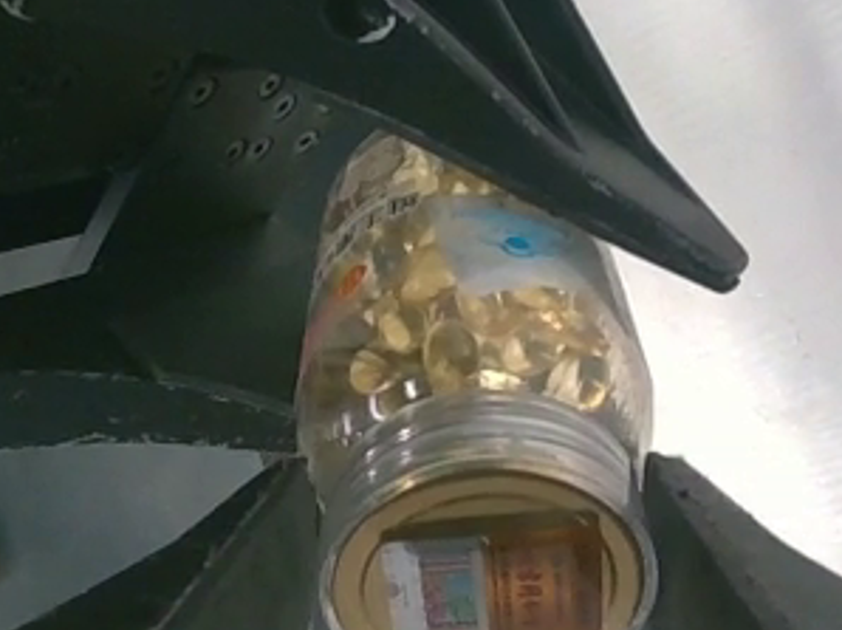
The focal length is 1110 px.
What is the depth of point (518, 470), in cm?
12.7
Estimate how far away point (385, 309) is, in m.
0.151
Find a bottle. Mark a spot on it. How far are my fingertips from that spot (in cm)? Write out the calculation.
Where the fingertips would meet: at (478, 478), depth ≈ 14.9 cm
Bottle: at (470, 377), depth ≈ 14.0 cm
Ahead = object depth - fingertip depth = 14.0 - 14.9 = -0.9 cm
Right of the fingertips ≈ -0.1 cm
Down from the fingertips ≈ -1.4 cm
Straight-line distance = sqrt(ahead^2 + right^2 + down^2) = sqrt((-0.9)^2 + (-0.1)^2 + (-1.4)^2) = 1.7 cm
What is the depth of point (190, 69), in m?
0.165
